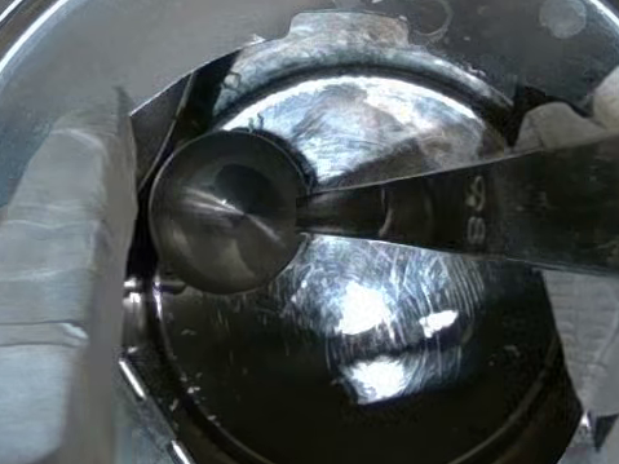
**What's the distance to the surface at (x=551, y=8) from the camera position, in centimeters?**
20.8 centimeters

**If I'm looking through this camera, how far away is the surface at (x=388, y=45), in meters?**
0.213 meters

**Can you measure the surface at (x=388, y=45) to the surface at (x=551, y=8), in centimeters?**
4.1 centimeters

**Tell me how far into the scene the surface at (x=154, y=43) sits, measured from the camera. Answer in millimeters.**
221 millimeters

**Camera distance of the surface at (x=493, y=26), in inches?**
8.3 inches

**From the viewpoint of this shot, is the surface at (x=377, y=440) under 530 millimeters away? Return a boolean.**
true

